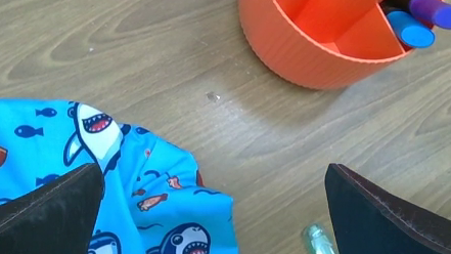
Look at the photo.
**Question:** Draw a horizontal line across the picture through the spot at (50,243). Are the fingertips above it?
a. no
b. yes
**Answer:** b.

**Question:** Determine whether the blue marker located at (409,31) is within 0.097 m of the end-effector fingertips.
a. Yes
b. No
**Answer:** b.

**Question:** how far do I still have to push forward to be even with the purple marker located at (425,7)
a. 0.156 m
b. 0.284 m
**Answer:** a.

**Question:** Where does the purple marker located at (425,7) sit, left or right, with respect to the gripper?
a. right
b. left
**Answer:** a.

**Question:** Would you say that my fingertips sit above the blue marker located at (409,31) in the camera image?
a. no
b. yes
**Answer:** a.

